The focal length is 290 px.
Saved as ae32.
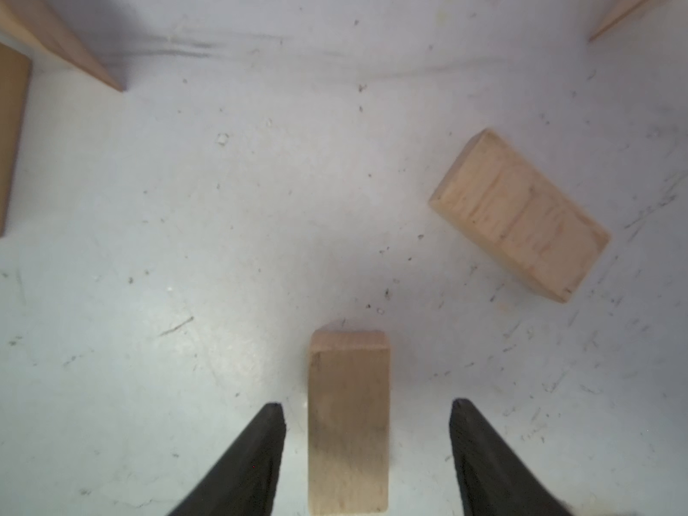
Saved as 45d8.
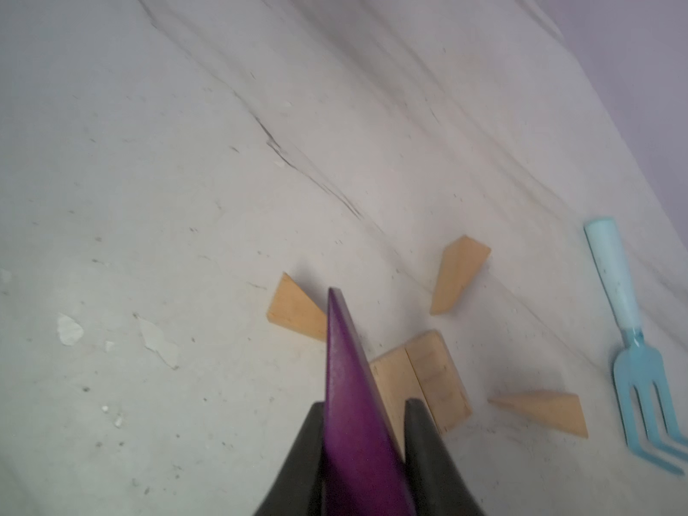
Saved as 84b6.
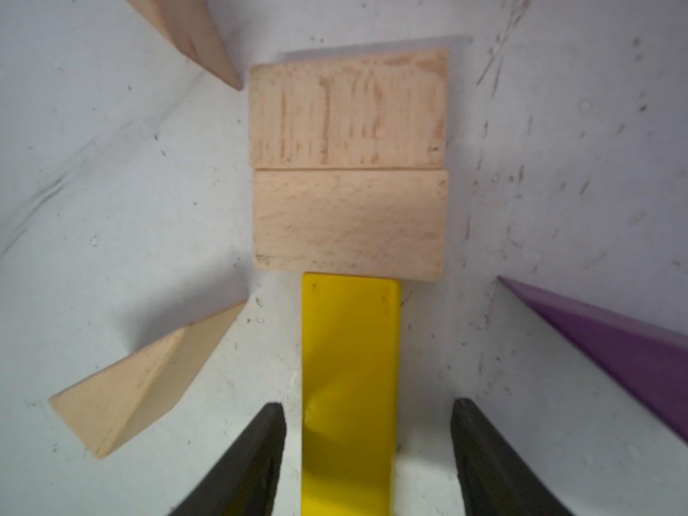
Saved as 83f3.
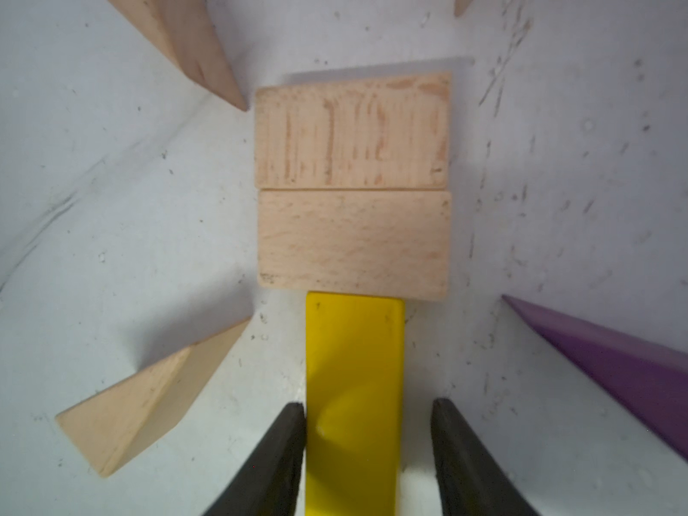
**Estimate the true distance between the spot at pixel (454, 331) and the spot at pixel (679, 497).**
3.2 inches

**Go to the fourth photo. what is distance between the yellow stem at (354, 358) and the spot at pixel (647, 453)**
3.7 inches

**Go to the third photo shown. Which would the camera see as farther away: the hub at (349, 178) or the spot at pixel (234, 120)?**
The spot at pixel (234, 120)

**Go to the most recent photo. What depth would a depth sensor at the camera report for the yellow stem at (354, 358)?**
3.6 inches

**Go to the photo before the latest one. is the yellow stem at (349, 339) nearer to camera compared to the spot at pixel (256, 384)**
Yes

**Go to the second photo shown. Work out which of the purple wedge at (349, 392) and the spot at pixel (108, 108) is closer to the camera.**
The purple wedge at (349, 392)

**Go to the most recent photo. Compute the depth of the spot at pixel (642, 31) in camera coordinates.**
3.0 inches

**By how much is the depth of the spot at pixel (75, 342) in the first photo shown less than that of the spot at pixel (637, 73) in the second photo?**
9.0 inches

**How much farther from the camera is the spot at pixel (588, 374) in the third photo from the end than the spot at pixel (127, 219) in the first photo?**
5.6 inches

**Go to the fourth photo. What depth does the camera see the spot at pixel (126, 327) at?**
5.5 inches

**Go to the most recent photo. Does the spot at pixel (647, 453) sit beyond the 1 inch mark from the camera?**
Yes

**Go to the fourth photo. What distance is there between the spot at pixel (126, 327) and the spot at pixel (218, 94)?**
4.2 inches

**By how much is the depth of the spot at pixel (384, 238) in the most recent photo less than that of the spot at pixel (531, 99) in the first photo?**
0.8 inches

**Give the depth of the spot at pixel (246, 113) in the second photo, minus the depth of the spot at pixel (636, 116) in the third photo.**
7.0 inches

